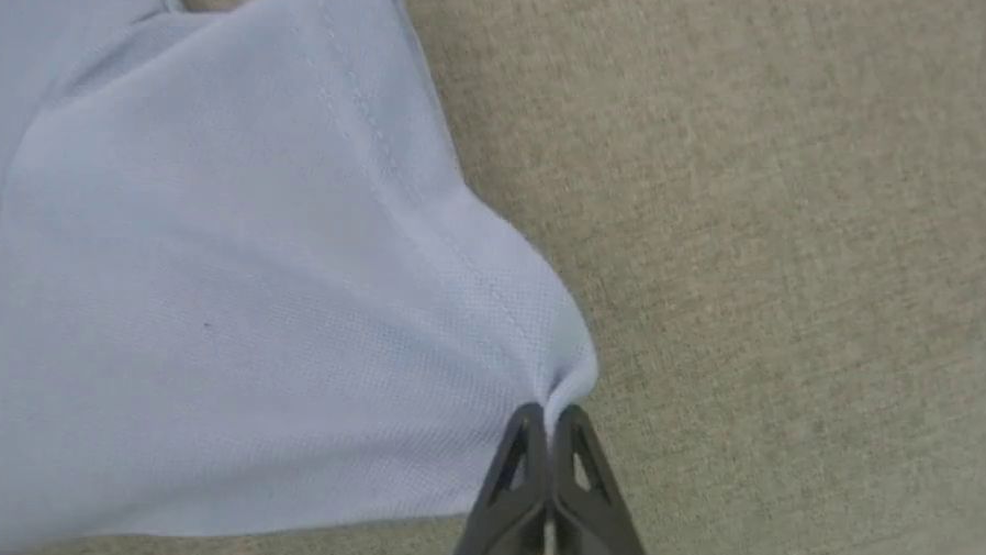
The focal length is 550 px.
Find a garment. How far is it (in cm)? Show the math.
Position in the image: (181, 340)
Opposite edges: (224, 12), (224, 535)
Apparent size = 535 − 12 = 523 px
True size ≈ 13.0 cm
Depth = focal length × true size / apparent size = 550 × 13.0 / 523 = 13.7 cm
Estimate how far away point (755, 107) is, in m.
0.144
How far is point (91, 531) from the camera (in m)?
0.142
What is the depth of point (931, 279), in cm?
14.1
